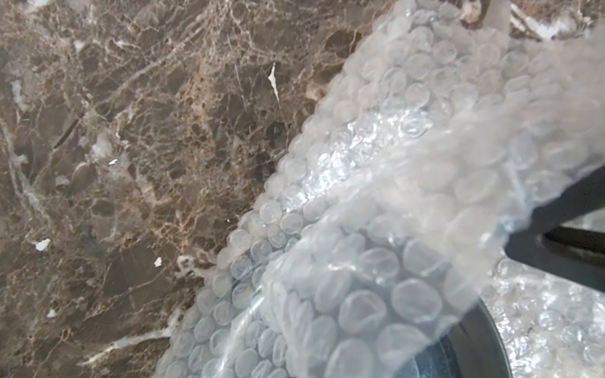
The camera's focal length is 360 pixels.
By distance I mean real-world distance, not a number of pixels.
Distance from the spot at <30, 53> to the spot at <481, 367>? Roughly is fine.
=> 258mm
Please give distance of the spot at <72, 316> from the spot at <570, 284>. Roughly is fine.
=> 244mm
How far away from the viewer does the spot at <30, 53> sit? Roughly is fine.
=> 186mm
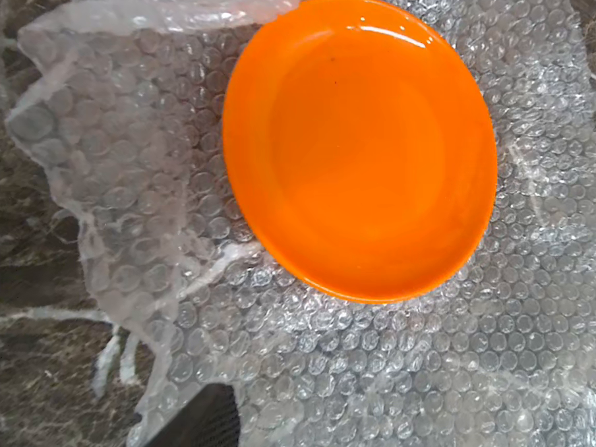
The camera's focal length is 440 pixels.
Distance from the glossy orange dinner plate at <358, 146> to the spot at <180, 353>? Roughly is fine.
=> 119mm
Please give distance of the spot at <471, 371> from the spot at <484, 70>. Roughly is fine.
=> 178mm
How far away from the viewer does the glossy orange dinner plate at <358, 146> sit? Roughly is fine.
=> 237mm
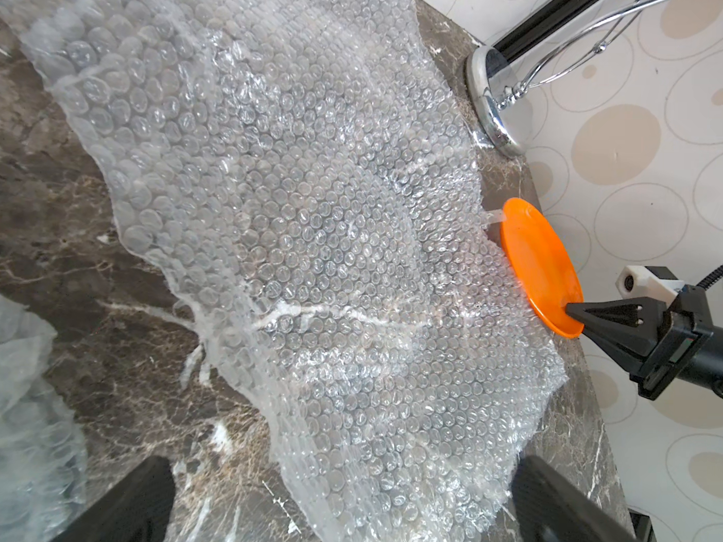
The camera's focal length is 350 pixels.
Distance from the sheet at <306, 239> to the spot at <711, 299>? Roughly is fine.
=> 565mm
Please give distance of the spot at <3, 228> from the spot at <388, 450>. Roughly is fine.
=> 224mm
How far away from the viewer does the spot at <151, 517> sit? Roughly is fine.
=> 81mm
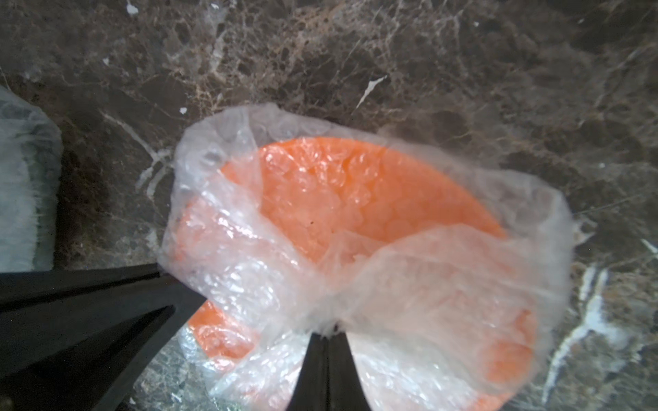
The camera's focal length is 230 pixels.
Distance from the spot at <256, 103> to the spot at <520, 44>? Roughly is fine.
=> 122mm
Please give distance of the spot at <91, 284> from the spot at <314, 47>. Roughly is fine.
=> 134mm
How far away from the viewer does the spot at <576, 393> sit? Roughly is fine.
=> 113mm
